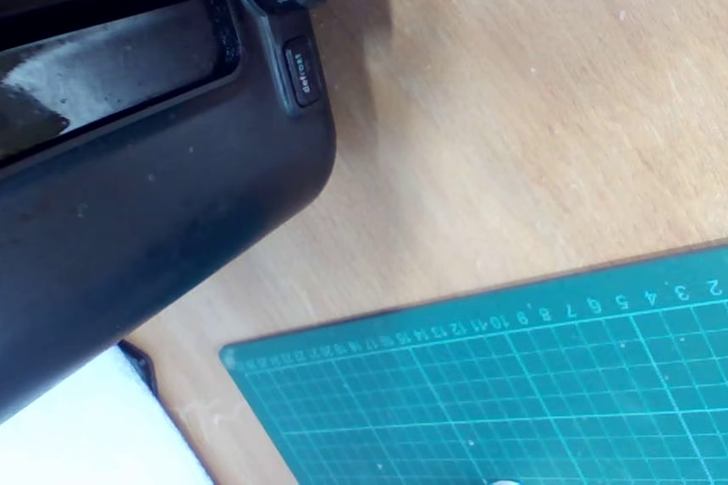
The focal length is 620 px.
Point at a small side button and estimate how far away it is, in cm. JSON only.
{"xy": [300, 56], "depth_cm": 28.6}
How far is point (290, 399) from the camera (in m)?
0.498
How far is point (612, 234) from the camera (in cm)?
30.3
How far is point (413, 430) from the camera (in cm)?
43.9
